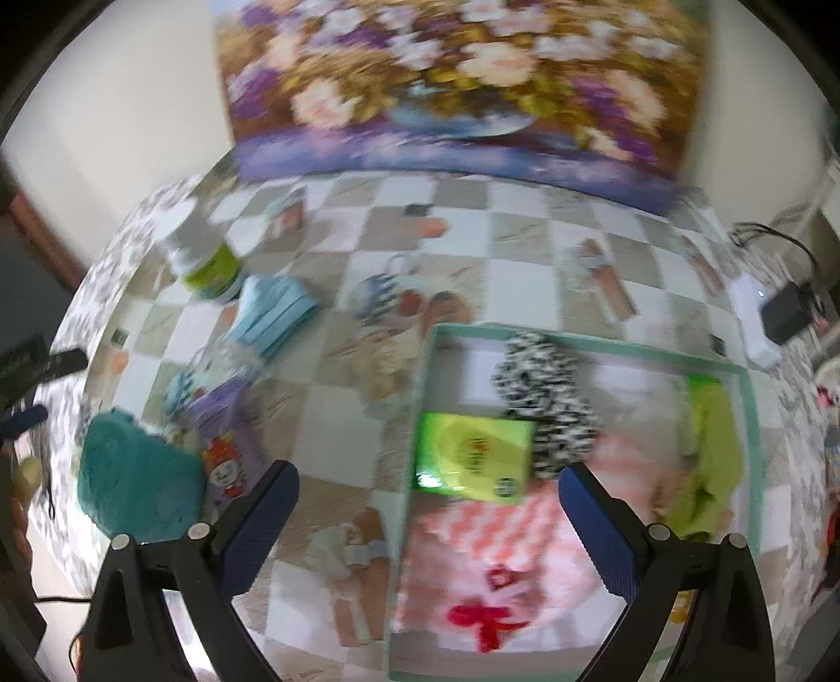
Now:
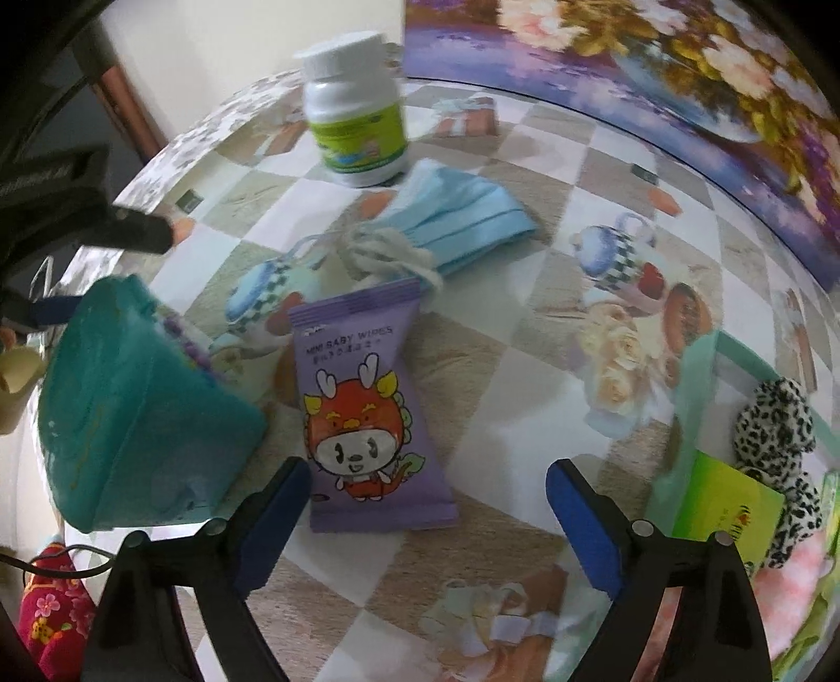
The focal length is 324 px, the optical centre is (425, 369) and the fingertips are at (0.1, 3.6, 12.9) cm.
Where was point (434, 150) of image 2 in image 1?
[260, 260]
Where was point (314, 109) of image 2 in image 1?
[176, 267]
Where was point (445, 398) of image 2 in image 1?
[282, 425]
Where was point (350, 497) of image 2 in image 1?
[229, 498]
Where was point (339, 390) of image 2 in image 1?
[213, 443]
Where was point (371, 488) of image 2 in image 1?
[236, 490]
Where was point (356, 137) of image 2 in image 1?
[205, 278]
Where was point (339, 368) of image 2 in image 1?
[212, 432]
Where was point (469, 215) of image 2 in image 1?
[274, 313]
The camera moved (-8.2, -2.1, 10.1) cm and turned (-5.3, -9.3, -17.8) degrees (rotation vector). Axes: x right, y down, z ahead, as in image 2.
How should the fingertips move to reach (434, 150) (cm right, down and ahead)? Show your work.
Same point in image 1: (260, 260)
Lens distortion: too large to triangulate
Estimated depth ≈ 20.0 cm
Right of the camera ≈ 0.6 cm
Down from the camera ≈ -16.3 cm
Offset = (right, down, depth) − fingertips = (0.6, -16.3, 20.0) − (0.1, 3.6, 12.9) = (0.5, -19.9, 7.1) cm
Between the fingers? no
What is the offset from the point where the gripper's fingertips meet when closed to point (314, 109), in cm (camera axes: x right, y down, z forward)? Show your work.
Same point in image 1: (176, 267)
Lens distortion: too large to triangulate
Estimated depth ≈ 13.1 cm
Right of the camera ≈ -6.3 cm
Down from the camera ≈ -14.8 cm
Offset = (right, down, depth) − fingertips = (-6.3, -14.8, 13.1) − (0.1, 3.6, 12.9) = (-6.4, -18.4, 0.2) cm
Between the fingers? no
